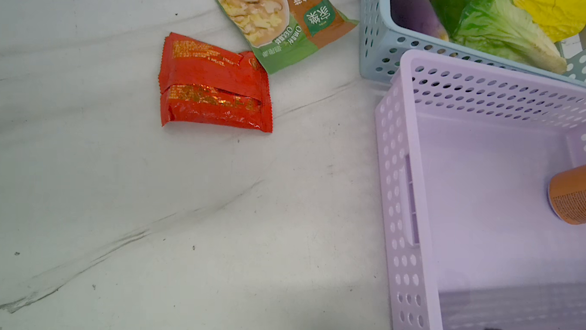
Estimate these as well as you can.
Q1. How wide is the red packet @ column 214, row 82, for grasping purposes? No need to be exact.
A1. 4 inches

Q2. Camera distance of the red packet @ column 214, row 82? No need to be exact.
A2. 10 inches

